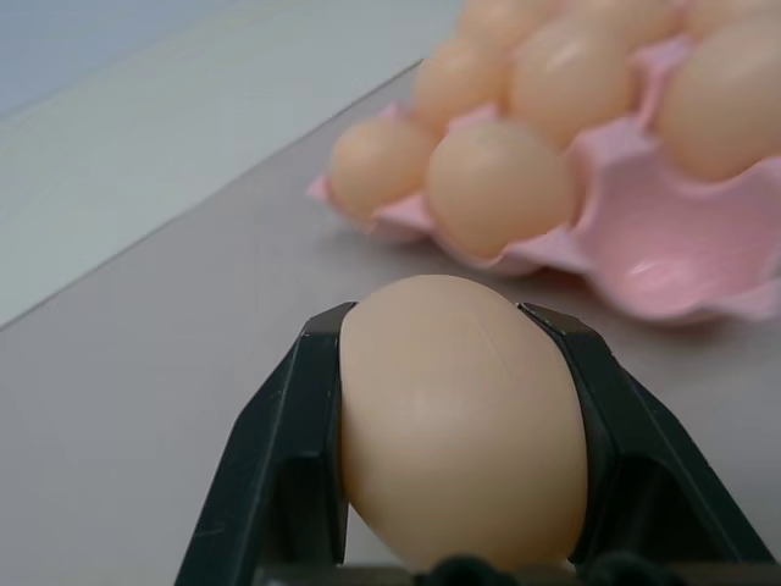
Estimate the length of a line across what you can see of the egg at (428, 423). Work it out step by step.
Physical size ≈ 3.3 cm
Edge pixels: (342, 425), (582, 420)
Apparent size = sqrt((582 - 342)^2 + (425 - 420)^2) = 240 px
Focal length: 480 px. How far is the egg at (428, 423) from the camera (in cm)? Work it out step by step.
Distance from the camera = focal length * physical size / apparent size = 480 * 3.3 / 240 = 6.6 cm
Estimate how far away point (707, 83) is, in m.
0.122
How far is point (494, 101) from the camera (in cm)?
15.7
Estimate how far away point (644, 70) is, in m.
0.148
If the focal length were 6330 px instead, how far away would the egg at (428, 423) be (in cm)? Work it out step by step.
Distance from the camera = focal length * physical size / apparent size = 6330 * 3.3 / 240 = 87.0 cm
